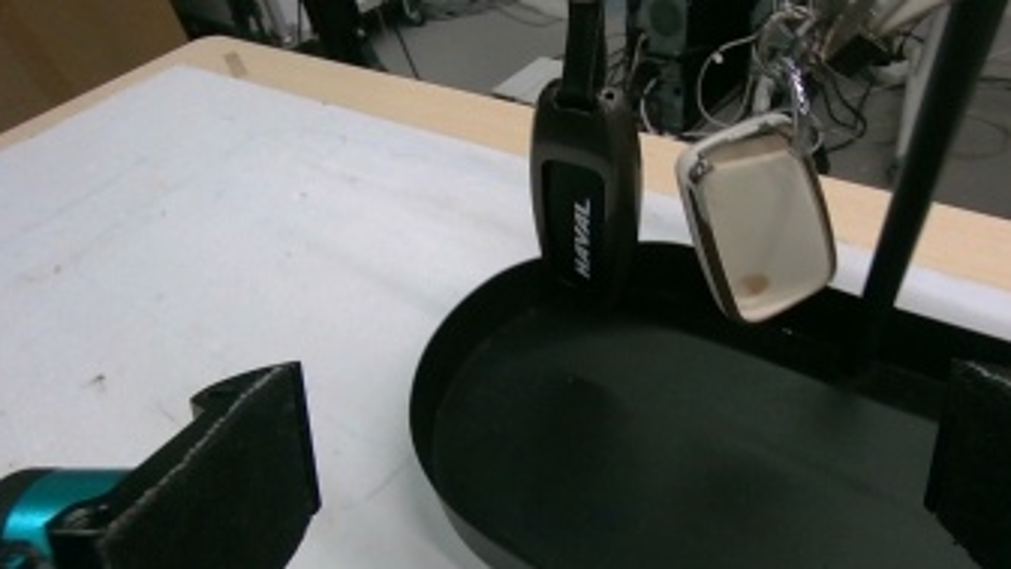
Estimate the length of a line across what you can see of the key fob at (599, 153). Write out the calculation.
Physical size ≈ 3.7 cm
Endpoints: (531, 153), (639, 153)
Apparent size = 639 - 531 = 108 px
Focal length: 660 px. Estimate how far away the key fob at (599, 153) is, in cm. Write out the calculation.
Distance = focal length · physical size / apparent size = 660 · 3.7 / 108 = 22.6 cm
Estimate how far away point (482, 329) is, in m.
0.290
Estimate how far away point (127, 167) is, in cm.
44.2
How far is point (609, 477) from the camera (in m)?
0.245
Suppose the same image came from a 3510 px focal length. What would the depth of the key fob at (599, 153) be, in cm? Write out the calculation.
Distance = focal length · physical size / apparent size = 3510 · 3.7 / 108 = 120.2 cm
